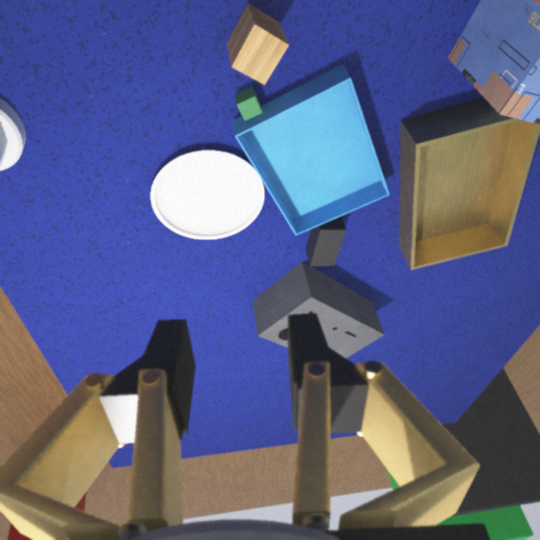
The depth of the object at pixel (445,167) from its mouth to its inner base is 1.8 inches.
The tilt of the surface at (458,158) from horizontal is 0 degrees.
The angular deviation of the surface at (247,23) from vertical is 0 degrees.
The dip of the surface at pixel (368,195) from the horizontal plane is 90 degrees.
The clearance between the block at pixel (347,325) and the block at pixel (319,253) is 1.0 inches.
